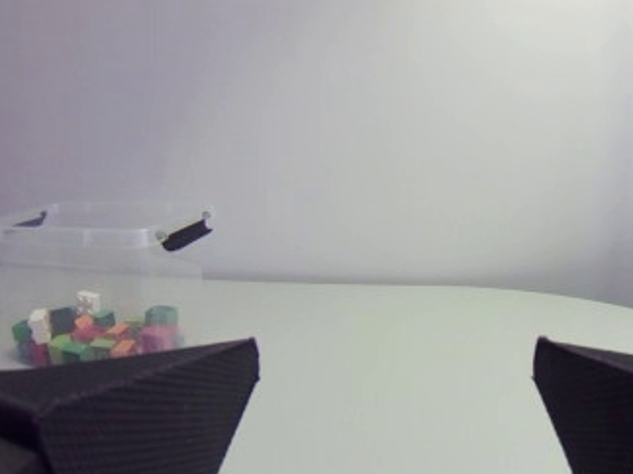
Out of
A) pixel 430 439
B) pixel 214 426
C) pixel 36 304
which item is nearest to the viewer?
pixel 214 426

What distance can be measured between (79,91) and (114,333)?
2.057ft

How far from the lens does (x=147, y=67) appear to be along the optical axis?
2.573 feet

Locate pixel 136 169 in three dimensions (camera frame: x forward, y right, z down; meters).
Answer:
(0.830, -0.362, -0.131)

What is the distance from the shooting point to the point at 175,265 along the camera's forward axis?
0.463m

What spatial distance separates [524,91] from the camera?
2.327 ft

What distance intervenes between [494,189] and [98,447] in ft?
2.605

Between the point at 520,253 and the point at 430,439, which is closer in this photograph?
the point at 430,439

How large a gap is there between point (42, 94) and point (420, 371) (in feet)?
3.072

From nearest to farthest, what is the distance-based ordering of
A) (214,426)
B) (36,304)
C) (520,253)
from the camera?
(214,426) < (36,304) < (520,253)

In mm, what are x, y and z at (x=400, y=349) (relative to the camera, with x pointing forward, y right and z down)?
(533, 102, 140)

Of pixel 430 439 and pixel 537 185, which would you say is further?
pixel 537 185

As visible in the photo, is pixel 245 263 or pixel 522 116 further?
pixel 245 263

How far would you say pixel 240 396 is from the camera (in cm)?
9.4

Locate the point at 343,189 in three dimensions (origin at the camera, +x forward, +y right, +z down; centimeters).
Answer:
(79.0, 4.8, -8.5)

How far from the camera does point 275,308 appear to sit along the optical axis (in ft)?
2.252

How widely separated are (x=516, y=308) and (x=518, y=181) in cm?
24.6

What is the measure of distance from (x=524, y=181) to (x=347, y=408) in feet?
1.812

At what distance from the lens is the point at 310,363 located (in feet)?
1.663

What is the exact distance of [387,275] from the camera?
814 mm

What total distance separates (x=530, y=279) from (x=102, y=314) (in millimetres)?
726

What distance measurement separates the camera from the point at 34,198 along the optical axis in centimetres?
87.6

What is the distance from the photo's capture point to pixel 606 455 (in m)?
0.060
